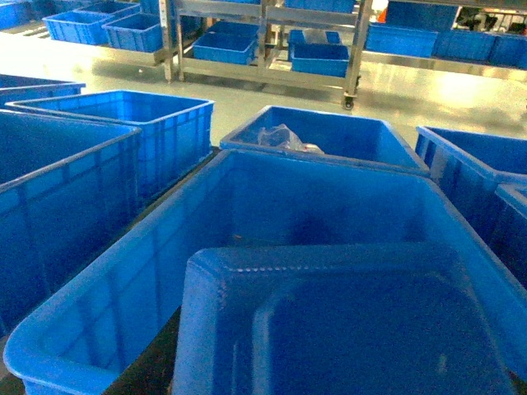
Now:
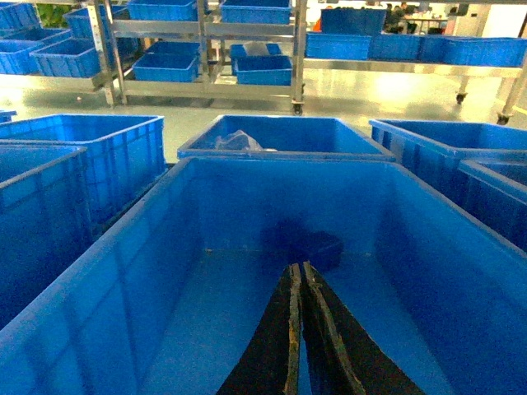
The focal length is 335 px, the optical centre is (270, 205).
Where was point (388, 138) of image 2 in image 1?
[432, 149]
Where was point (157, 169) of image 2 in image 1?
[202, 151]
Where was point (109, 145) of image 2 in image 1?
[161, 127]
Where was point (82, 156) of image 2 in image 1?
[136, 137]
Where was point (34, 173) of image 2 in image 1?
[94, 150]
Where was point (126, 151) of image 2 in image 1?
[175, 132]
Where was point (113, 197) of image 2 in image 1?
[159, 175]
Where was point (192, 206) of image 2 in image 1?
[227, 195]
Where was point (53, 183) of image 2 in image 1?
[109, 159]
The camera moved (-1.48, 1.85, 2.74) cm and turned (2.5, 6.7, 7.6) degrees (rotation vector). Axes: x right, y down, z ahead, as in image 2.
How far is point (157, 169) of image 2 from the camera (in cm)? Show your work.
Match in image 1: (202, 151)
Lens distortion: small
With the camera's turn undone = (202, 151) rotated by (-2.5, -6.7, -7.6) degrees = (155, 177)
Disparity in y = 177 − 169 = 8 px, too small to triangulate
Depth ≈ 91.6 cm
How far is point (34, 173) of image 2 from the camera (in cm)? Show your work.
Match in image 1: (94, 150)
Lens distortion: small
With the camera's turn undone = (94, 150) rotated by (-2.5, -6.7, -7.6) degrees = (36, 189)
Disparity in y = 189 − 173 = 16 px
Pixels from centre = 189 − 205 = -16 px
Depth = (focal length × move down − pixels from centre × move ahead) / disparity = (335 × 1.85 − (-16) × 2.74) / 16 = (619.75 − (-43.84)) / 16 = 663.59 / 16 = 41.5 cm
